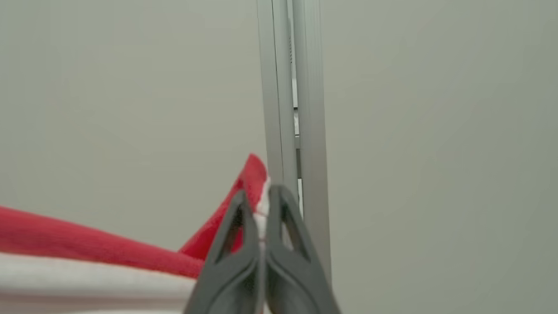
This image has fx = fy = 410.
Compute the depth of point (14, 106) in camera coordinates. Answer in inches. -> 22.6 inches
Which of these two is further from the camera: point (9, 76), point (441, 252)? -> point (9, 76)
camera to point (269, 68) distance pls
Answer in inches. -> 19.9 inches
Length of the straight line joining point (9, 76) and point (72, 193)? Answer in inches. -> 7.6 inches
Please report the distance between the lens and point (183, 80). Answer in inches. -> 20.7 inches
